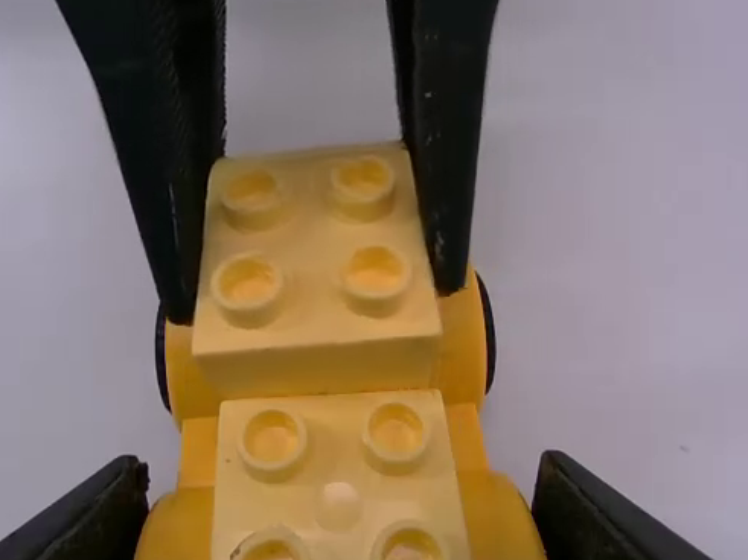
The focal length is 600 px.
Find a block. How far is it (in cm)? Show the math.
Position in the image: (338, 522)
Edges: (214, 509), (462, 509)
Span in pixels = 462 - 214 = 248 px
Real span ≈ 3.1 cm
Distance from the camera = focal length · real span / span in pixels = 600 · 3.1 / 248 = 7.5 cm
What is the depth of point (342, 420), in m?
0.082
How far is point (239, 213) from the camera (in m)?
0.090
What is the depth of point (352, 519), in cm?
7.3
